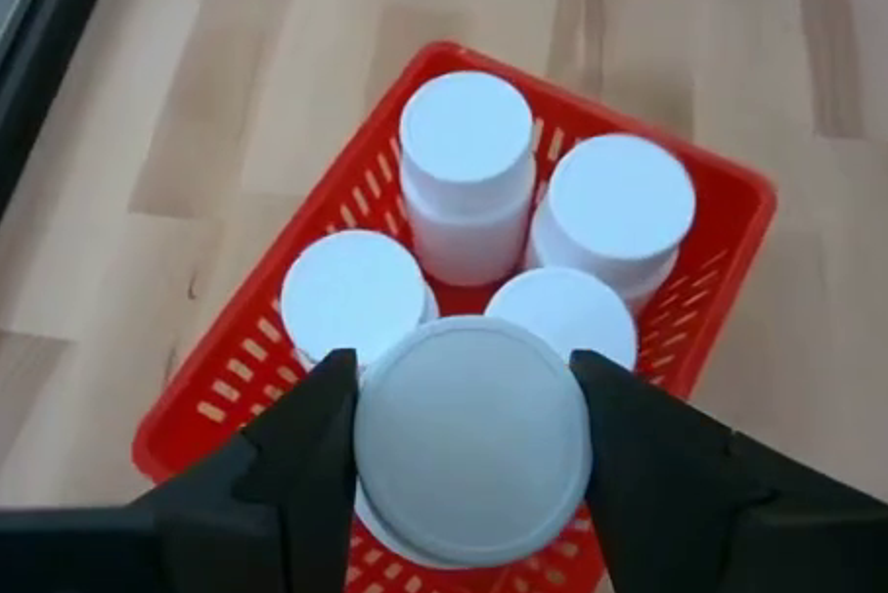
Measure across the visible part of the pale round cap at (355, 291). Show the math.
Physical size ≈ 3.5 cm
Endpoints: (292, 342), (407, 251)
Apparent size = sqrt((407 - 292)^2 + (342 - 251)^2) = 147 px
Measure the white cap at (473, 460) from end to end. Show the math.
Physical size ≈ 3.5 cm
Endpoints: (473, 318), (473, 564)
Apparent size = 564 - 318 = 246 px
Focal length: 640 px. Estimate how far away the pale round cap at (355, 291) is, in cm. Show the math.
Depth = focal length * physical size / apparent size = 640 * 3.5 / 147 = 15.2 cm
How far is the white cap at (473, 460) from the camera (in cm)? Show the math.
Depth = focal length * physical size / apparent size = 640 * 3.5 / 246 = 9.1 cm
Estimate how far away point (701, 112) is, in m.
0.247
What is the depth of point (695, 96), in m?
0.250
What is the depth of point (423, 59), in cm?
19.5
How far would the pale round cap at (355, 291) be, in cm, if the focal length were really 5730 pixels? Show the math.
Depth = focal length * physical size / apparent size = 5730 * 3.5 / 147 = 136.4 cm
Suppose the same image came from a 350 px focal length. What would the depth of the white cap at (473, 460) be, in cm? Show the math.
Depth = focal length * physical size / apparent size = 350 * 3.5 / 246 = 5.0 cm
